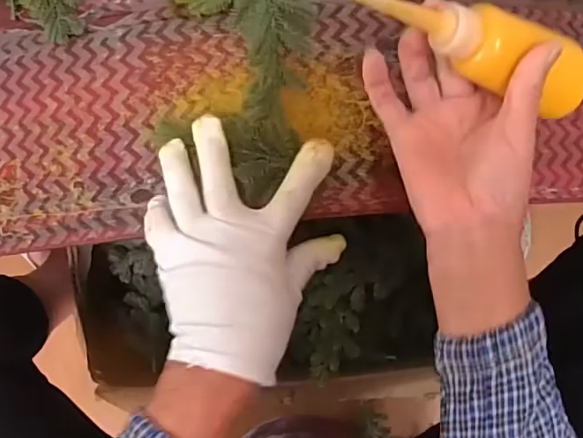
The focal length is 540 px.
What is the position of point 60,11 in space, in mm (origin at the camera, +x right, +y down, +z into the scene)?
(-174, -167, 373)

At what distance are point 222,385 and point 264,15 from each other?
0.801ft

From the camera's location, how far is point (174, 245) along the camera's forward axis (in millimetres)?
342

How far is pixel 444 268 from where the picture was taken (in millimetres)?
300

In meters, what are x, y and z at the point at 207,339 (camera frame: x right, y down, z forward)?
(-0.051, 0.072, 0.320)

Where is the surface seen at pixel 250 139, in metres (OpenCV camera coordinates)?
(-0.027, -0.055, 0.371)

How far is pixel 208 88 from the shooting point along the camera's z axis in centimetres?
39.0

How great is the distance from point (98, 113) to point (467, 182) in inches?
10.49

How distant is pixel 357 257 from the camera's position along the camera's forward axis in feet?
1.819

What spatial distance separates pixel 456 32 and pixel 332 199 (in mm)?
165

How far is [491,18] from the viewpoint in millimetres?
267

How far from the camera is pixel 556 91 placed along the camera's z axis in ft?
0.994

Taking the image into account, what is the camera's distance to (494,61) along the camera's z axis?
0.910 ft

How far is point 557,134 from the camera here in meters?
0.402

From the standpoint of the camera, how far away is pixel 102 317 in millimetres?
585

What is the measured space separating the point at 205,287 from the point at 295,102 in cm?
14.9
